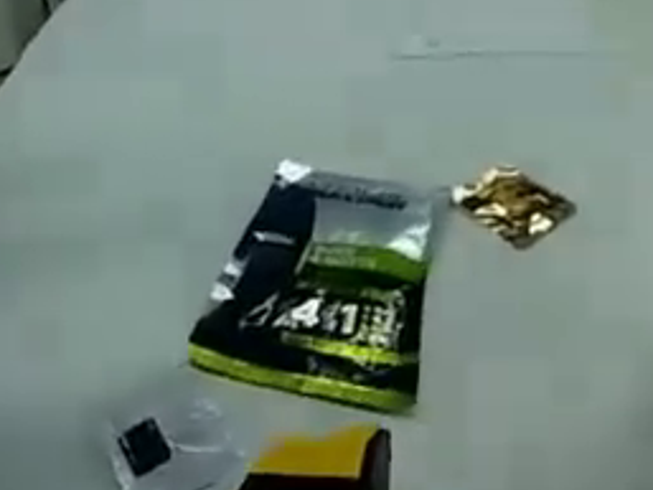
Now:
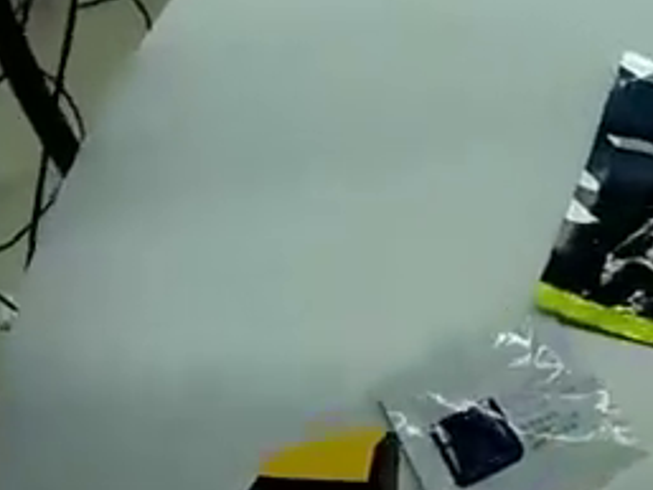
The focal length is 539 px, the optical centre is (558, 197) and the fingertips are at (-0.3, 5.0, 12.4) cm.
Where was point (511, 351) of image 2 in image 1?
[171, 389]
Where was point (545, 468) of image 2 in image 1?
[184, 467]
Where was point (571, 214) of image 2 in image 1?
[216, 294]
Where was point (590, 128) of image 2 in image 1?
[244, 226]
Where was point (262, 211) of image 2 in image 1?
[35, 298]
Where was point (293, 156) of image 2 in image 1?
[55, 257]
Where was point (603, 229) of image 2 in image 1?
[238, 303]
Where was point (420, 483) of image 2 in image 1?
[114, 475]
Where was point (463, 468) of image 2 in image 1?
[138, 465]
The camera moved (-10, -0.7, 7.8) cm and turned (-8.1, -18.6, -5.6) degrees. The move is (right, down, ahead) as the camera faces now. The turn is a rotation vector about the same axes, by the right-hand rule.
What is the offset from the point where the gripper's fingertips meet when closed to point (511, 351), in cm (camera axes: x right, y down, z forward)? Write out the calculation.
In image 1: (171, 389)
Lens distortion: too large to triangulate
Depth by eye ≈ 17.2 cm
Right of the camera ≈ -1.5 cm
Down from the camera ≈ 5.1 cm
From the fingertips = (right, down, depth) − fingertips = (-1.5, 5.1, 17.2) − (-0.3, 5.0, 12.4) = (-1.2, 0.1, 4.8) cm
Would closing now pinch that exact spot? no
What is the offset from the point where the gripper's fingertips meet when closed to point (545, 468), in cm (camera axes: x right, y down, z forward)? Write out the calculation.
In image 1: (184, 467)
Lens distortion: too large to triangulate
Depth by eye ≈ 14.7 cm
Right of the camera ≈ -0.4 cm
Down from the camera ≈ 8.1 cm
From the fingertips = (right, down, depth) − fingertips = (-0.4, 8.1, 14.7) − (-0.3, 5.0, 12.4) = (-0.1, 3.1, 2.3) cm
Would closing now pinch that exact spot? no
